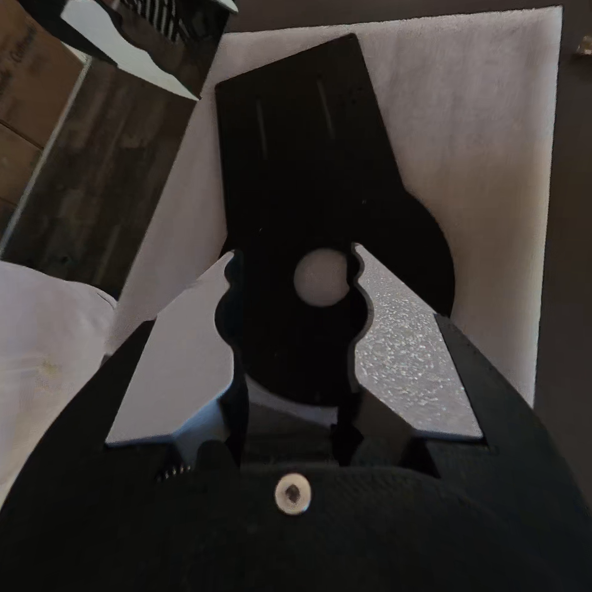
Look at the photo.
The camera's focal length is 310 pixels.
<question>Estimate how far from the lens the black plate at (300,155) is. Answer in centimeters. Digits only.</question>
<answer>23.4</answer>
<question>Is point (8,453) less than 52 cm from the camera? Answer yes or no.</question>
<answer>Yes</answer>
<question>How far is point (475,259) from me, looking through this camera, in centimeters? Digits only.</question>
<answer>18.7</answer>
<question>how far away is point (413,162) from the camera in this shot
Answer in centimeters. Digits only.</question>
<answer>21.0</answer>
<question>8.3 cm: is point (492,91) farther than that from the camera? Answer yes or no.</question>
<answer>Yes</answer>
